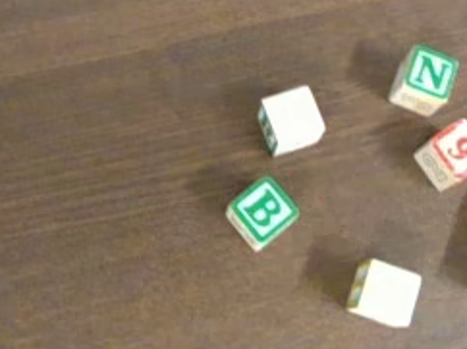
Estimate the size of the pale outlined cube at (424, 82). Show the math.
Physical size ≈ 3.9 cm
Opposite edges: (413, 110), (437, 53)
Size in the image = √((437 - 413)² + (110 - 53)²) = 62 px
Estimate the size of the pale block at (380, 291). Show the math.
Physical size ≈ 3.7 cm
Opposite edges: (354, 283), (416, 304)
Size in the image = √((416 - 354)² + (304 - 283)²) = 65 px
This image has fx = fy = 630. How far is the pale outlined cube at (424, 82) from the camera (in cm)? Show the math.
Distance = focal length × physical size / size in the image = 630 × 3.9 / 62 = 39.6 cm
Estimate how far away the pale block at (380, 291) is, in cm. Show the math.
Distance = focal length × physical size / size in the image = 630 × 3.7 / 65 = 35.9 cm
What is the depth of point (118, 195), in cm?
38.6
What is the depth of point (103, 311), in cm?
36.8
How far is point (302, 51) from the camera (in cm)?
42.5
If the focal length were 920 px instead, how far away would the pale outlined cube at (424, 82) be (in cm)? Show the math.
Distance = focal length × physical size / size in the image = 920 × 3.9 / 62 = 57.9 cm
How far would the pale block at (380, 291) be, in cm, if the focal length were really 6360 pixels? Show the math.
Distance = focal length × physical size / size in the image = 6360 × 3.7 / 65 = 362.0 cm
